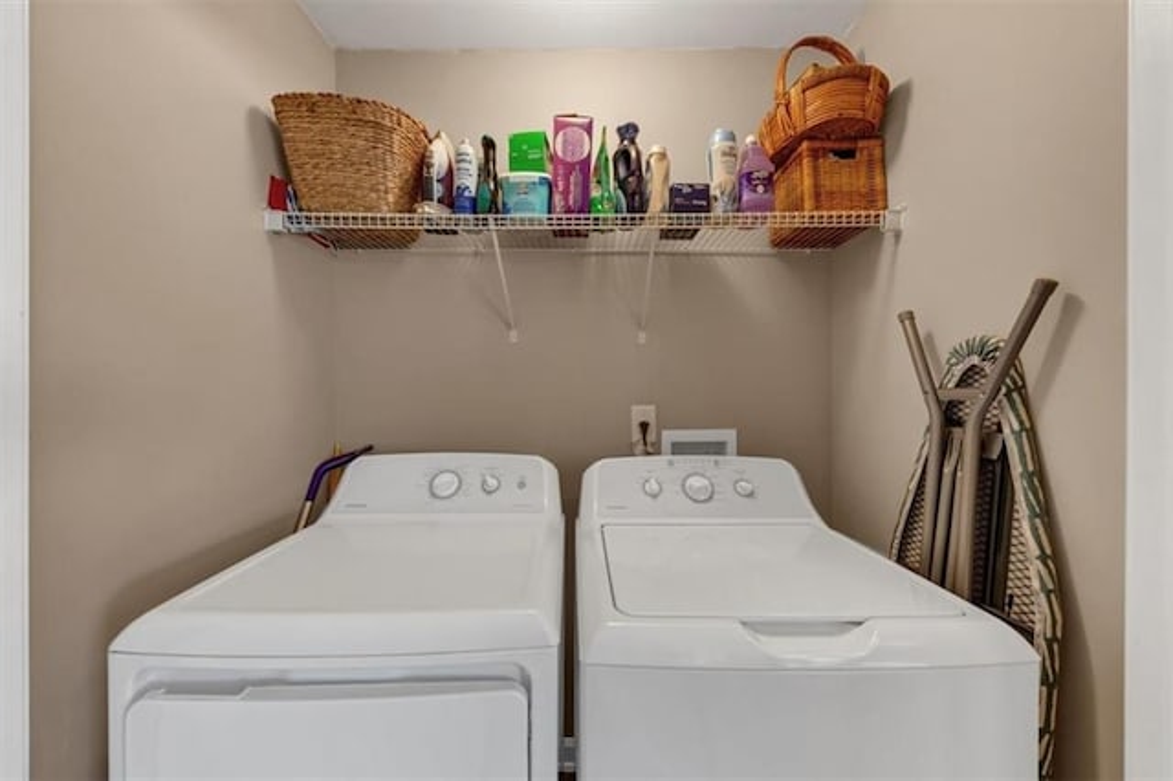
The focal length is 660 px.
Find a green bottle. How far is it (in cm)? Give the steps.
Pixel: (602, 182)
Edges: (602, 213), (603, 129)
Apparent size = √((603 - 602)² + (213 - 129)²) = 84 px
True size ≈ 21.5 cm
Distance = focal length · true size / apparent size = 660 · 21.5 / 84 = 168.9 cm
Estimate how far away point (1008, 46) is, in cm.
127.3
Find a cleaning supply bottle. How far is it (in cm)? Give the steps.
Pixel: (629, 171)
Edges: (625, 123), (633, 213)
Apparent size = √((633 - 625)² + (213 - 123)²) = 90 px
True size ≈ 23.0 cm
Distance = focal length · true size / apparent size = 660 · 23.0 / 90 = 168.7 cm
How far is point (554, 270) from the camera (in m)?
1.991
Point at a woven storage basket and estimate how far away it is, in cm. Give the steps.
Pixel: (352, 154)
Edges: (274, 107), (418, 195)
Apparent size = √((418 - 274)² + (195 - 107)²) = 169 px
True size ≈ 41.6 cm
Distance = focal length · true size / apparent size = 660 · 41.6 / 169 = 162.5 cm
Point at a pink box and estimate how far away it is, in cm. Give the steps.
Pixel: (572, 164)
Edges: (570, 213), (572, 114)
Apparent size = √((572 - 570)² + (213 - 114)²) = 99 px
True size ≈ 25.0 cm
Distance = focal length · true size / apparent size = 660 · 25.0 / 99 = 166.7 cm
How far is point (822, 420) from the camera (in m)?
2.023
